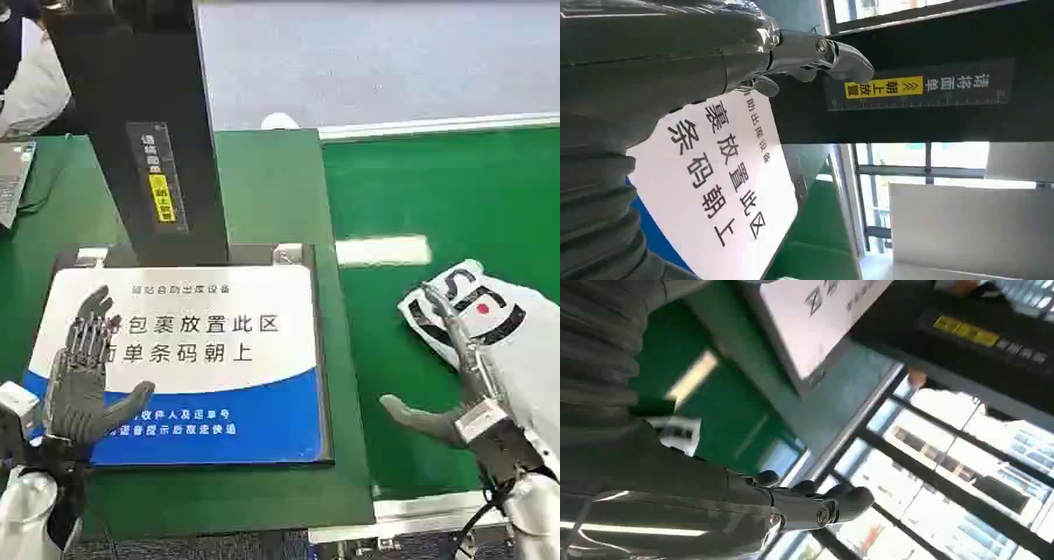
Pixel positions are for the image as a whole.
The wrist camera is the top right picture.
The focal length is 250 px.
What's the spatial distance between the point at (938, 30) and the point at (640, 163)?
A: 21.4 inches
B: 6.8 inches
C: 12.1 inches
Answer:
C
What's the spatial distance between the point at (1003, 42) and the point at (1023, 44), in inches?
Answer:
0.6 inches.
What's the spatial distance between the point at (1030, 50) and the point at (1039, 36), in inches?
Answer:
0.5 inches.
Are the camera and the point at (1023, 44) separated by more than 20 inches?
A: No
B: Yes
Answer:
A
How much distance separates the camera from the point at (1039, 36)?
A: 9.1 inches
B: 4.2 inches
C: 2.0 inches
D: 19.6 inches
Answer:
A
